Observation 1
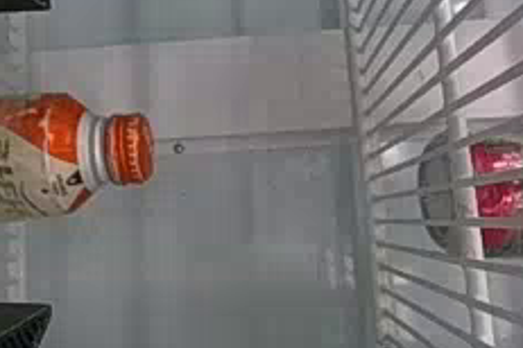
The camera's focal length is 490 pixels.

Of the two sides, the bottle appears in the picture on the left.
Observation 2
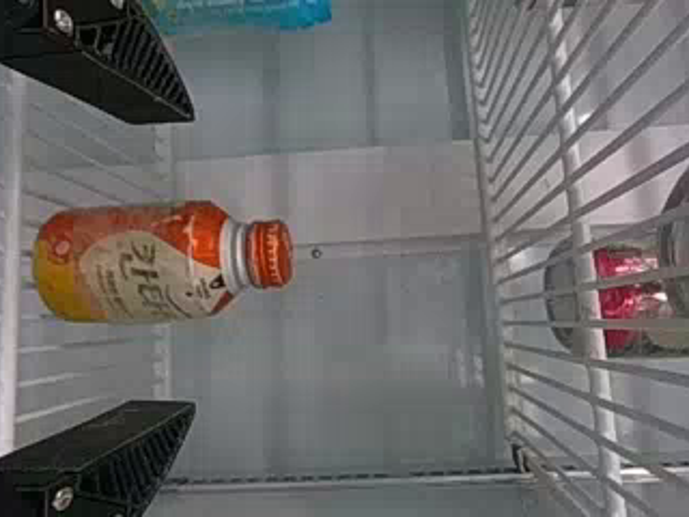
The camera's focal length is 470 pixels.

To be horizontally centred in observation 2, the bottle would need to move right.
